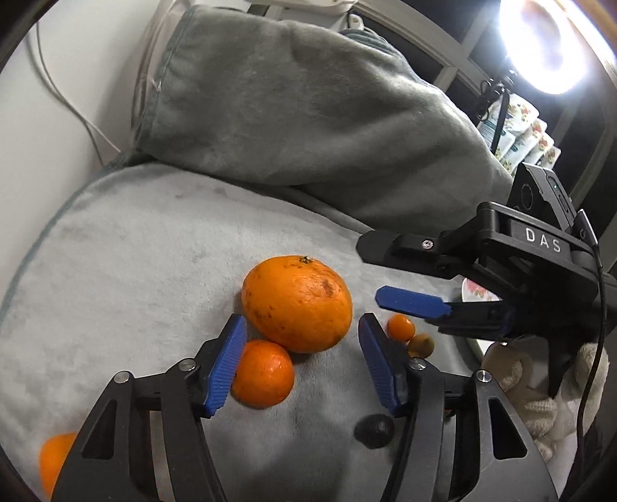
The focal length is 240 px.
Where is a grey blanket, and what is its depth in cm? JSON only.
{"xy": [255, 100], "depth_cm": 19.5}
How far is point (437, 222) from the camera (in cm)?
29.6
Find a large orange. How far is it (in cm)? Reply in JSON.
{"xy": [296, 300], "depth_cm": 12.3}
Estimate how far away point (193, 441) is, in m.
0.04
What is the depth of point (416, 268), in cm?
10.7
